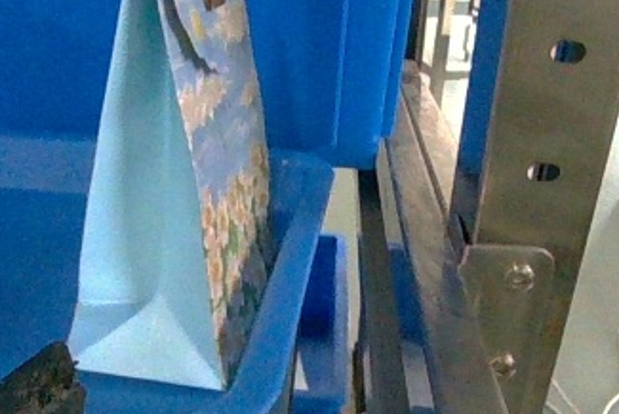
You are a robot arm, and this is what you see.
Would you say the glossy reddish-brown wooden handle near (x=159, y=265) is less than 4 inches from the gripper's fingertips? I can't see the glossy reddish-brown wooden handle here.
In the direction the gripper is pointing, how far off is the bag near (x=179, y=172)? Roughly is fine. It's 5 inches.
Is there a steel upright post in this image? Yes
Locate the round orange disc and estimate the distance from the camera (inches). I can't see the round orange disc here.
